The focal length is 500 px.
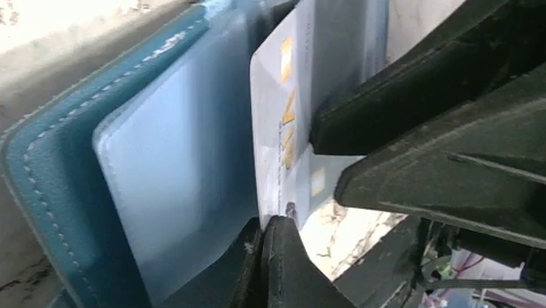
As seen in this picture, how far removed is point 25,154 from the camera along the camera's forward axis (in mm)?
84

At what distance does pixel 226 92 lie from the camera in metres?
0.127

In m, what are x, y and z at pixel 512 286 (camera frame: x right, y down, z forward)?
(0.204, 0.113, 0.409)

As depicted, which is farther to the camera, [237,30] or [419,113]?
[419,113]

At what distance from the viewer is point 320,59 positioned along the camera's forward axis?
16.2 cm

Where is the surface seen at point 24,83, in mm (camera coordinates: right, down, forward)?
(-48, -14, 98)

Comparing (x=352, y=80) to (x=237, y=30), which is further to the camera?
(x=352, y=80)

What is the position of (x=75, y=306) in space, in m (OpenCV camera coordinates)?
(-0.045, 0.035, 0.114)

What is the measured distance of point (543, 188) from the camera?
0.166 metres

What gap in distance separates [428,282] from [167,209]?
34.3cm

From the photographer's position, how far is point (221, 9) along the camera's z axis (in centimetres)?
12.4

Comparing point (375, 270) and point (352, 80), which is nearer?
point (352, 80)

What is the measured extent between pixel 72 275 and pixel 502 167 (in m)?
0.123

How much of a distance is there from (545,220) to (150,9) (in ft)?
0.471

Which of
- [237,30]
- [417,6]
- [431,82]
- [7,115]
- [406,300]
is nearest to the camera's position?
[7,115]

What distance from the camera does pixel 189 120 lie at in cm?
11.4

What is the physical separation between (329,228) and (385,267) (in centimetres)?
11.3

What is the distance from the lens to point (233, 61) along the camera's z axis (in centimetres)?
12.7

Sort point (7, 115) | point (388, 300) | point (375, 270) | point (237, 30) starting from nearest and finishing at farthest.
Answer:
point (7, 115) → point (237, 30) → point (375, 270) → point (388, 300)

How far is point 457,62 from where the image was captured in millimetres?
170

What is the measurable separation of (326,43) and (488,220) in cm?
8.0

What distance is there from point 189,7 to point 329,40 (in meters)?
0.055

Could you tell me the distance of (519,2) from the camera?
16.2 centimetres
